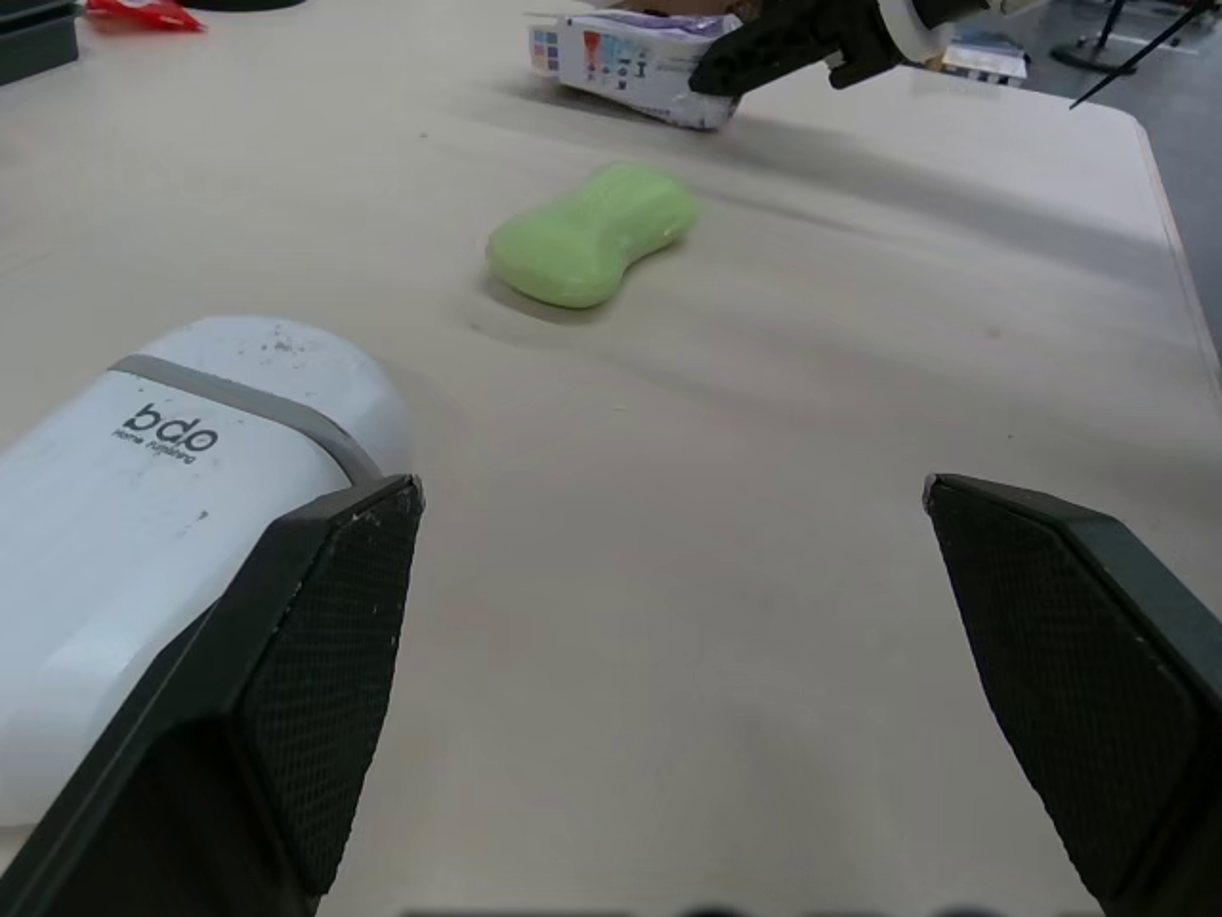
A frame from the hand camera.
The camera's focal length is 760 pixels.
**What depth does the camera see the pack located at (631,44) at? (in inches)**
approximately 15.0 inches

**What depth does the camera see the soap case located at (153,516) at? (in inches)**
approximately 5.0 inches

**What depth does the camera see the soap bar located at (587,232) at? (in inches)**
approximately 10.1 inches

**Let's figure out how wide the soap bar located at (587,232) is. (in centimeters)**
approximately 3.9 centimeters

